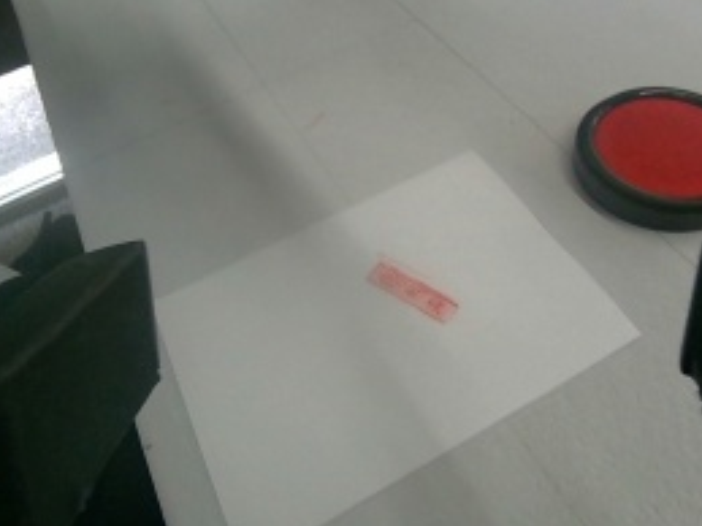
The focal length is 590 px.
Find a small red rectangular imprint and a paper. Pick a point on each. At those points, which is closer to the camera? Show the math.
Small red rectangular imprint: pixel (391, 280), depth ~ 22.4 cm
Paper: pixel (340, 383), depth ~ 20.2 cm
Compare the depths: 20.2 < 22.4
Closer to the camera: paper
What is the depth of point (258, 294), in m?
0.228
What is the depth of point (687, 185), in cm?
21.9
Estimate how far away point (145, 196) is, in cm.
26.6
